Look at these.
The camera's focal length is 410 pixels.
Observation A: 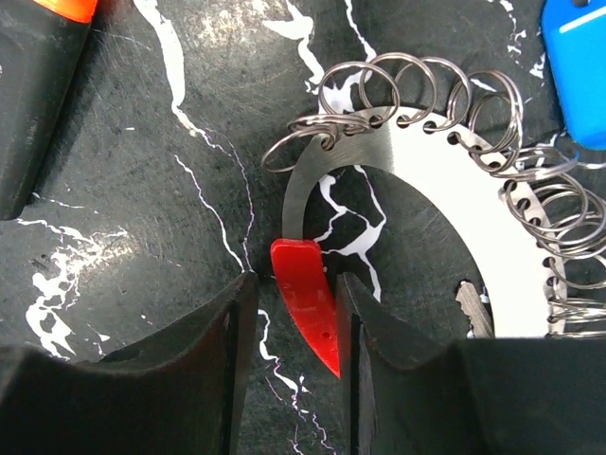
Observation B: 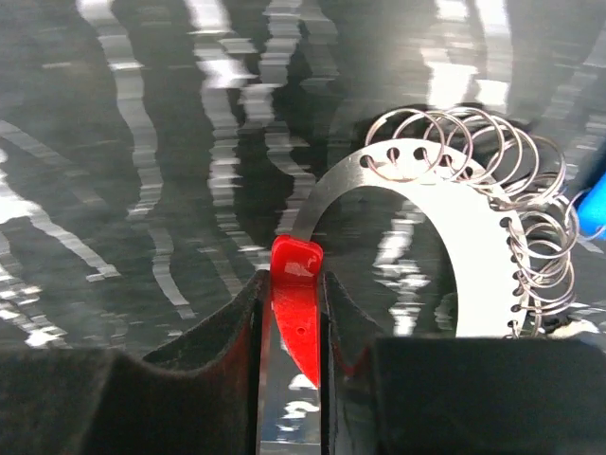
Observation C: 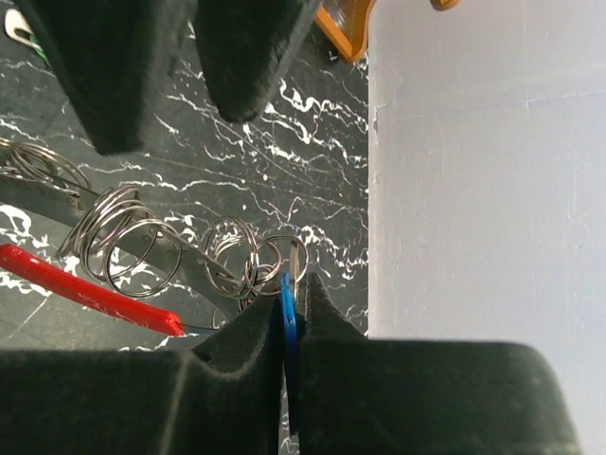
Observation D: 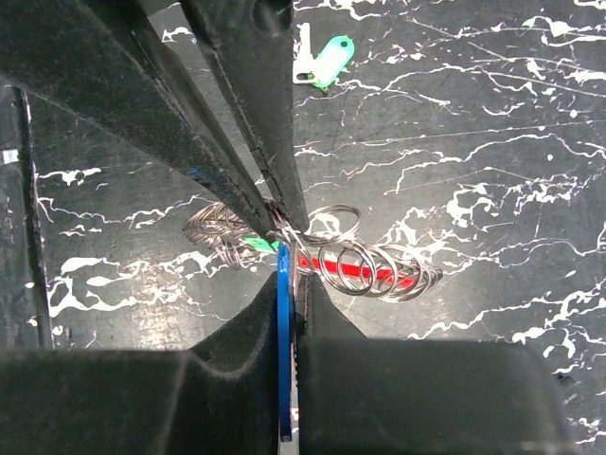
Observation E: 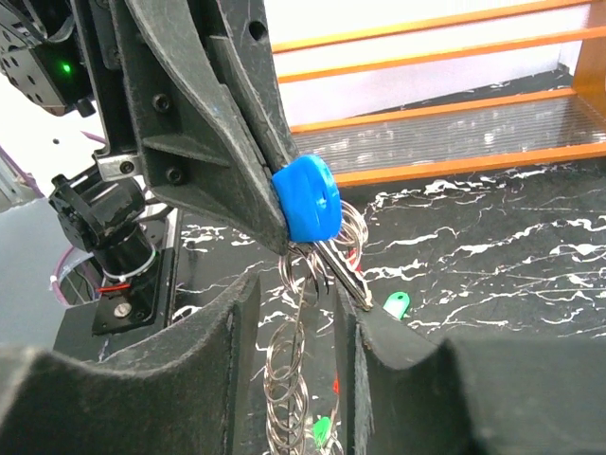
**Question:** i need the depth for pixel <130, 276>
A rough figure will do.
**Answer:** 493 millimetres

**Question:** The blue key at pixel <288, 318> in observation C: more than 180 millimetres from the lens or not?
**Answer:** No

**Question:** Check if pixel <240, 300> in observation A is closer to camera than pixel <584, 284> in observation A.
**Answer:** Yes

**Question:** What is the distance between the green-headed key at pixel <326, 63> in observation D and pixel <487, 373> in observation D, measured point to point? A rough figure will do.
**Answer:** 330 millimetres

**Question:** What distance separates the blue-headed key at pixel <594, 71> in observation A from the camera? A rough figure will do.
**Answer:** 108 millimetres

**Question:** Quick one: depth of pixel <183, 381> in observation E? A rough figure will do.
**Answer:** 63 millimetres

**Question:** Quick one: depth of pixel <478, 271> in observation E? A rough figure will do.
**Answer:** 423 millimetres

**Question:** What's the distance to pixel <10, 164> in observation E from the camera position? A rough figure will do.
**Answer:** 707 millimetres

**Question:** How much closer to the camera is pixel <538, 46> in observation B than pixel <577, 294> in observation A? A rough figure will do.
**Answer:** 34 millimetres

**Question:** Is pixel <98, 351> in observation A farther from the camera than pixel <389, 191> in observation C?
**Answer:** No

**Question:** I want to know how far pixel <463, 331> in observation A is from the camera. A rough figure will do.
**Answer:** 158 millimetres

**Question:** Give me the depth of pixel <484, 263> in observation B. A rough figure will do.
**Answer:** 142 millimetres

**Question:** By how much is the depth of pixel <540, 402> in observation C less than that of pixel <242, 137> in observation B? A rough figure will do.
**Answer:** 101 millimetres

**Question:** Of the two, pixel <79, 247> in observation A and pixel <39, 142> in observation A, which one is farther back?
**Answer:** Pixel <79, 247> in observation A

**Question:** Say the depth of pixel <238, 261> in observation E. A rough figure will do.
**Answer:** 503 millimetres

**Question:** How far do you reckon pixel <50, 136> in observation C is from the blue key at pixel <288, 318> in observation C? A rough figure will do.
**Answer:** 259 millimetres

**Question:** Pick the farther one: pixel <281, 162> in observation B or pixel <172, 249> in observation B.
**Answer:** Pixel <172, 249> in observation B

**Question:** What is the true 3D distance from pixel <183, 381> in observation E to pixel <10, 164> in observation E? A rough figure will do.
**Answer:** 812 millimetres

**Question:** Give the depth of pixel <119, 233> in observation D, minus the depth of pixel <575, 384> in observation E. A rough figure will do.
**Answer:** 270 millimetres

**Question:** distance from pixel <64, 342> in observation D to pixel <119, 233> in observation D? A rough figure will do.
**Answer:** 84 millimetres

